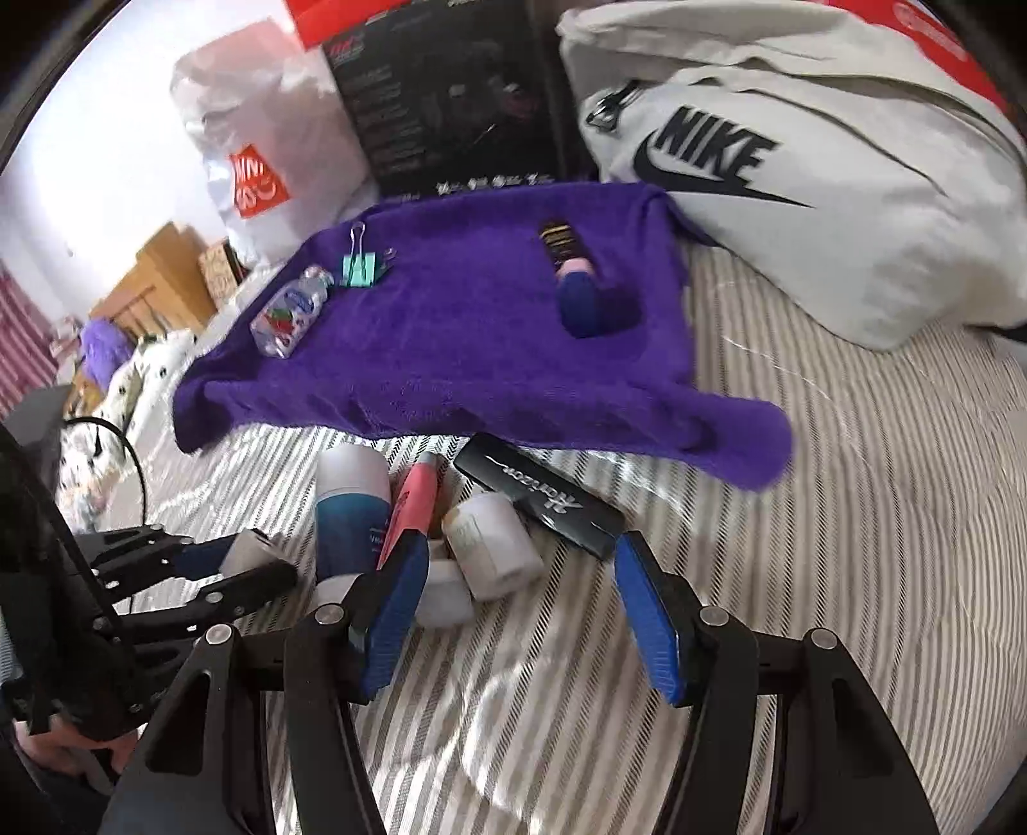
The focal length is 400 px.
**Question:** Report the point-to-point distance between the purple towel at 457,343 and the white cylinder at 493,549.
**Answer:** 135 mm.

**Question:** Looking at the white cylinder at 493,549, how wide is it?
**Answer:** 27 mm.

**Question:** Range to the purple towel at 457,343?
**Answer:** 225 mm.

